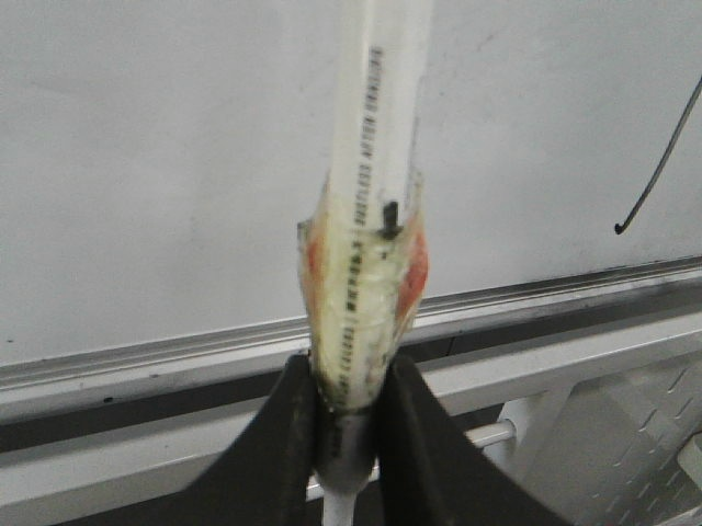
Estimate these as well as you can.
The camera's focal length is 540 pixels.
Q1. i need the depth for the spot at (368, 167)
A rough figure will do.
A1. 8 cm

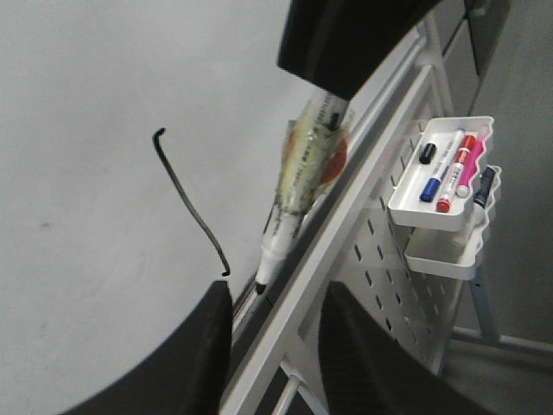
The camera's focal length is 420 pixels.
Q2. i need the depth for the spot at (64, 283)
A rough figure will do.
A2. 19 cm

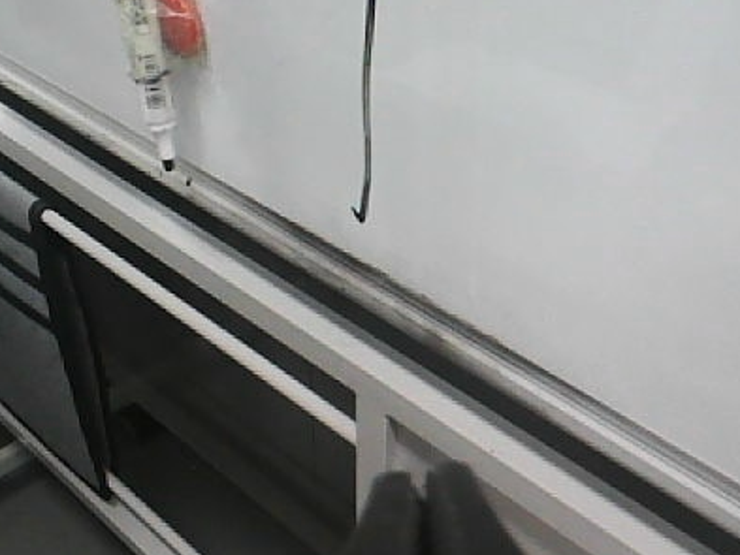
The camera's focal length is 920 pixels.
Q3. i need the depth for the spot at (31, 74)
A rough figure will do.
A3. 55 cm

